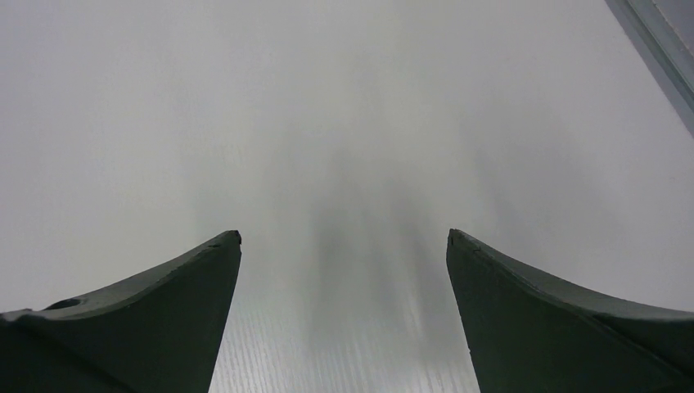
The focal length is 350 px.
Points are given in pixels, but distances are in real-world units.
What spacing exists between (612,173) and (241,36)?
270mm

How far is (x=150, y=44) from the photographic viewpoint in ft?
0.89

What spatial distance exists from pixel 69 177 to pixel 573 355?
11.72 inches

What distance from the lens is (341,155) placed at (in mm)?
232

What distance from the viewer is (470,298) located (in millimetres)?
122

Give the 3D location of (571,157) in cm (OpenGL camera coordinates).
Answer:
(14.2, 2.5, -21.9)

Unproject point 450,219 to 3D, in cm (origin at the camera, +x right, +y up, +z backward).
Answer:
(6.4, -1.3, -21.5)

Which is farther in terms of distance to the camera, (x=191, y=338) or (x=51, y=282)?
(x=51, y=282)

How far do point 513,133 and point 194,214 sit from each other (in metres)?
0.21

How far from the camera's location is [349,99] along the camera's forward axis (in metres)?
0.24

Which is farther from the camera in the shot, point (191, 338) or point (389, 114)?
point (389, 114)

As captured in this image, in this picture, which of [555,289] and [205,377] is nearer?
[555,289]

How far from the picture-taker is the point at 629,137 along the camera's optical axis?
0.22m

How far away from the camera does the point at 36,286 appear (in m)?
0.22

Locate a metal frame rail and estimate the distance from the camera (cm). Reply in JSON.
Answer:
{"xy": [655, 49], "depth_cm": 23.8}

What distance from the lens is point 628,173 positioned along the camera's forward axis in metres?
0.21

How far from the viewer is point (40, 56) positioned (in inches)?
10.88

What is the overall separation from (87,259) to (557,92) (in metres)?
0.33
